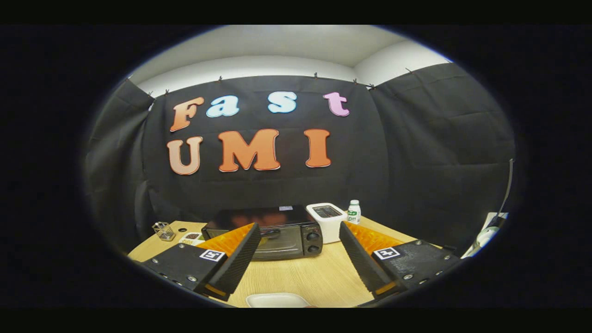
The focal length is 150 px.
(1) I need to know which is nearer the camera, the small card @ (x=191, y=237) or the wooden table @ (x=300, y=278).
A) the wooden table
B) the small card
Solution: A
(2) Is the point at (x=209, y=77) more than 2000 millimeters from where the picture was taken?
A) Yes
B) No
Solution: B
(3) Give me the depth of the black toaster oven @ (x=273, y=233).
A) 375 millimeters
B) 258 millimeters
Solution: A
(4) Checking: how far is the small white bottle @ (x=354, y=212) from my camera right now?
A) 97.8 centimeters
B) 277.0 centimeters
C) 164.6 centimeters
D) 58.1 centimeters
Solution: D
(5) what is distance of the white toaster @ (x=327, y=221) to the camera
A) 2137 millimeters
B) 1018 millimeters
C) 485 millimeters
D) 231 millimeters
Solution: C
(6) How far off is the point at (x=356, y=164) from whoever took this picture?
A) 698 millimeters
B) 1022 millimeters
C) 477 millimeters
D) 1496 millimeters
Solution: B
